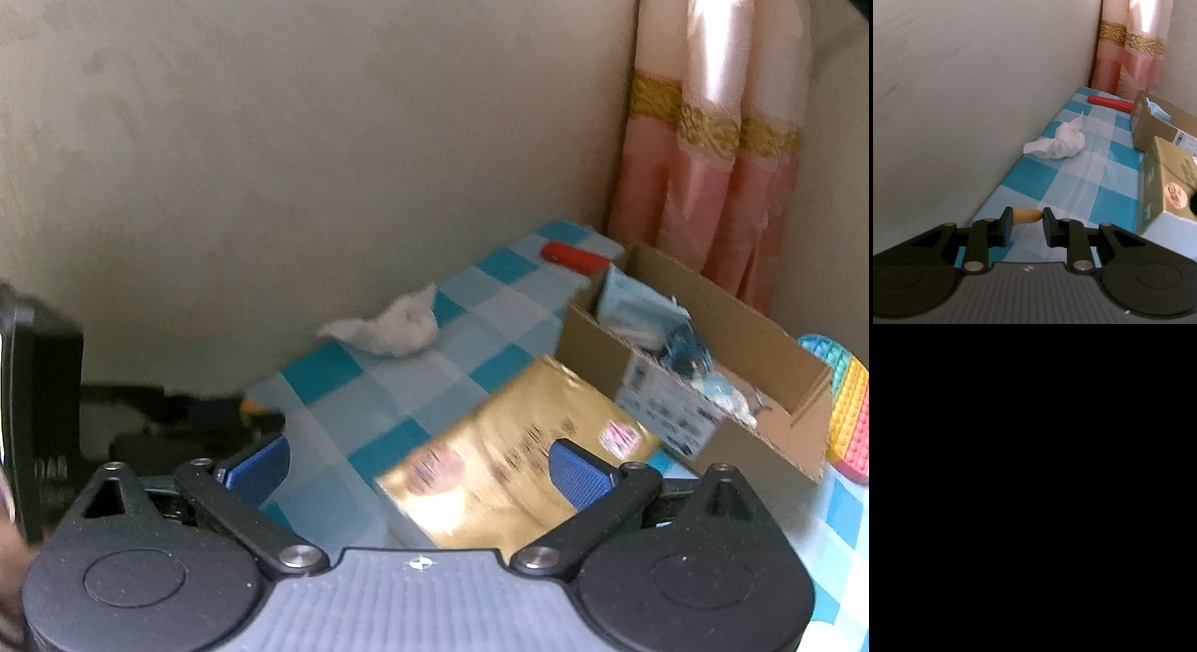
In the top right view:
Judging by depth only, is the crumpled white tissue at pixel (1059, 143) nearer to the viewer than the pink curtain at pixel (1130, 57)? yes
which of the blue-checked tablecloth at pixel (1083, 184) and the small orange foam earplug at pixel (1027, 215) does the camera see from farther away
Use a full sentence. Depth comparison of the blue-checked tablecloth at pixel (1083, 184) and the small orange foam earplug at pixel (1027, 215): the farther is the blue-checked tablecloth.
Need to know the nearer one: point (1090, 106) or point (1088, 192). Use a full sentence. In this photo, of point (1090, 106) and point (1088, 192), the one closer to the camera is point (1088, 192).
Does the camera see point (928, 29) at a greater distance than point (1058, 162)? no
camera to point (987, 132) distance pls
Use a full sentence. Looking through the camera, point (987, 132) is about 16.0 cm away.
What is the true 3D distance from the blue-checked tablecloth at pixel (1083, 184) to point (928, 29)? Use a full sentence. The estimated distance from point (928, 29) to the blue-checked tablecloth at pixel (1083, 184) is 21.6 cm.
